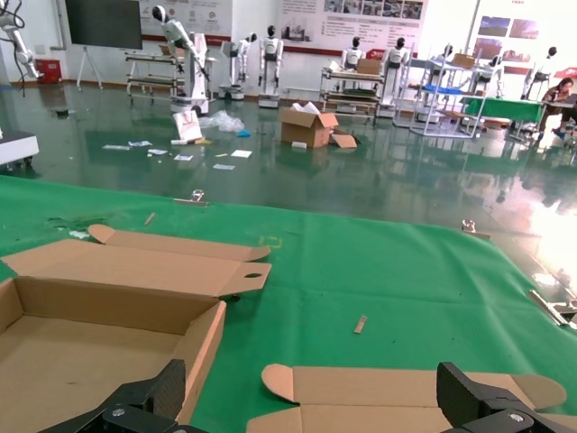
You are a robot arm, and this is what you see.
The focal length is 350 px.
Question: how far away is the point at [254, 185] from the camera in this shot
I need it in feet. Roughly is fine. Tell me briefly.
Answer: Roughly 10 feet from the viewpoint.

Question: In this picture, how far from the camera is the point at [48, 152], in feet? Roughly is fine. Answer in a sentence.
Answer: It's 11 feet away.

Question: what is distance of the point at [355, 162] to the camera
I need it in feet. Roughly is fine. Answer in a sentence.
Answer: The camera is 13 feet from the point at [355, 162].

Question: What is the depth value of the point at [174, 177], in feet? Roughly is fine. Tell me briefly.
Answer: 10 feet, roughly.

